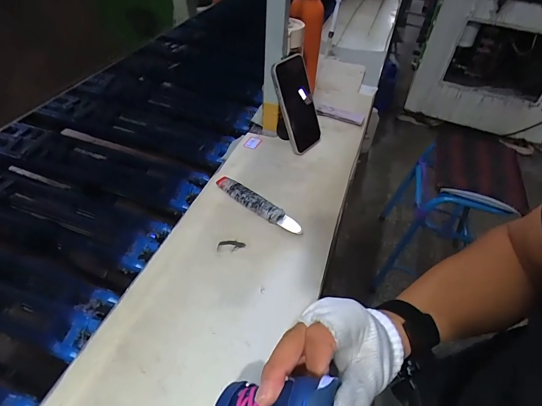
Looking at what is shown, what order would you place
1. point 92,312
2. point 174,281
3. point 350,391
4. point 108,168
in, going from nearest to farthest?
point 350,391
point 174,281
point 92,312
point 108,168

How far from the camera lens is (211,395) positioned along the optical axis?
1.129 ft

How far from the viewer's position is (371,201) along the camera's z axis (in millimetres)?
1783

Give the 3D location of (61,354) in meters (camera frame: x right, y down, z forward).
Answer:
(-0.265, 0.192, 0.437)

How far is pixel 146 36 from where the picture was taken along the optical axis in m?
0.647

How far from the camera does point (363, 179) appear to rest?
1754mm

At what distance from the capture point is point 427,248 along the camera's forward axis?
1393 mm

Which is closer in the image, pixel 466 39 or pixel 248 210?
pixel 248 210

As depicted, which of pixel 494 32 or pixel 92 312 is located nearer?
pixel 92 312

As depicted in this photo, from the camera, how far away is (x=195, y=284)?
1.402 ft

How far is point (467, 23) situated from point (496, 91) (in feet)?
1.371

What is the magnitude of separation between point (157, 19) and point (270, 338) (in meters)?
0.563

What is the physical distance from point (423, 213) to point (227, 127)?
0.614 meters

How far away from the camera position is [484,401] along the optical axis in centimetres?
30.2

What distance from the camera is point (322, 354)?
0.257 meters

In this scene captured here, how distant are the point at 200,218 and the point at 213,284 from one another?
0.116 meters

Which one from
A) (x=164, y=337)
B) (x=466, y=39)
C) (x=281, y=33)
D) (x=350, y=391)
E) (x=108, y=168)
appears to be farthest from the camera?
(x=466, y=39)

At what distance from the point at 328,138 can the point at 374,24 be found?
83.4 cm

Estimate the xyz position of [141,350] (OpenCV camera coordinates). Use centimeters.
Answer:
(-14.1, 16.1, 37.2)

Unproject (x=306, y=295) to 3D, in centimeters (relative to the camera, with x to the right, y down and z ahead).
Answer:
(4.6, 11.8, 42.5)

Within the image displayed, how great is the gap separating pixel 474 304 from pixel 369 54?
2.842 ft

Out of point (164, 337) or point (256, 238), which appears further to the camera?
point (256, 238)

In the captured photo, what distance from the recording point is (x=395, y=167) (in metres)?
1.780
